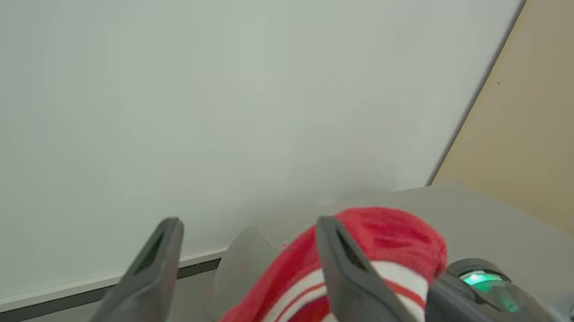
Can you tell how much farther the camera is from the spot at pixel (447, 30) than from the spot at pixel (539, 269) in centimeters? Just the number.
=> 52.4
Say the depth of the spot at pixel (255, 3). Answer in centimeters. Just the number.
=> 70.5
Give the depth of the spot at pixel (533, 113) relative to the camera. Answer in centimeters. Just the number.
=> 142.2
